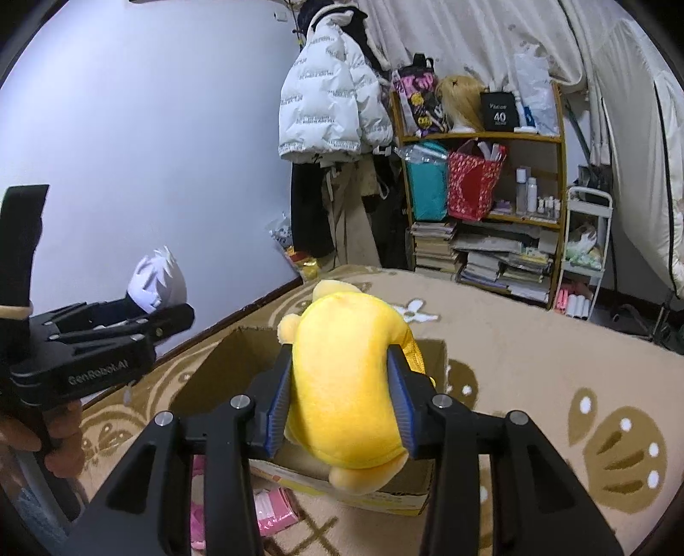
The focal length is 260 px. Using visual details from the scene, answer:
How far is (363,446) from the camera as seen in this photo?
0.088 metres

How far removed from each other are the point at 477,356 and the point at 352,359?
1.010 ft

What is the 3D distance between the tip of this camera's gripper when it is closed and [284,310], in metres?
0.458

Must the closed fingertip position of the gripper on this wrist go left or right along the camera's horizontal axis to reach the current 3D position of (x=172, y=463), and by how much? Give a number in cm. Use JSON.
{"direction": "left", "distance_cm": 4.6}

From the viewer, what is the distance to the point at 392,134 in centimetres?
93.9

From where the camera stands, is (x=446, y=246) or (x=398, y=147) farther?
(x=446, y=246)

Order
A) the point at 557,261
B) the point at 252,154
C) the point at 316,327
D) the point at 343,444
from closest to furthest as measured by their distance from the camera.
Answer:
the point at 343,444
the point at 316,327
the point at 557,261
the point at 252,154

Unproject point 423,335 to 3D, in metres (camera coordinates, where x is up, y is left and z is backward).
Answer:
(-0.082, -0.129, -0.395)

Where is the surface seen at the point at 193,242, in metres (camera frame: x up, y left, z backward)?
(0.189, 0.680, -1.069)

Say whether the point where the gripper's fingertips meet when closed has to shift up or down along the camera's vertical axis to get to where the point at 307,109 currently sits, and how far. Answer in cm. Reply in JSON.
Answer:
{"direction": "up", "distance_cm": 65.0}

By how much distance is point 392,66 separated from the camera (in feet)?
3.073

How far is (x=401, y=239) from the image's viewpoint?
1.239 metres

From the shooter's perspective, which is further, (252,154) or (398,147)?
(252,154)

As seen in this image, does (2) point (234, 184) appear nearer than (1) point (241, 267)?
Yes

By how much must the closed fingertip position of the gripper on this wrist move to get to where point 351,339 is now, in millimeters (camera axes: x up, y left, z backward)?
(13, -3, 19)

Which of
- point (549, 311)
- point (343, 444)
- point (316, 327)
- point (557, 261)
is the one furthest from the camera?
point (557, 261)

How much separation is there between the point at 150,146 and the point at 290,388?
124.9 centimetres

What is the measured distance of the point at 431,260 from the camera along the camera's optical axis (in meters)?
1.148

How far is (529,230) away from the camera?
86.1 cm

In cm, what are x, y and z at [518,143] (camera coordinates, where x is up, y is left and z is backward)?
(59.9, -75.8, -82.3)

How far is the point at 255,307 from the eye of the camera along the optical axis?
135.6cm

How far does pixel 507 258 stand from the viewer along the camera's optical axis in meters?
0.939

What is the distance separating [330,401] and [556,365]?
0.368 metres

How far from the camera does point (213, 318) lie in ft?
4.007

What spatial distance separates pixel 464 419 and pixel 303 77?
1097 millimetres

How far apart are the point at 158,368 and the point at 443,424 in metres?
0.566

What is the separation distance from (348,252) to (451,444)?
124.4cm
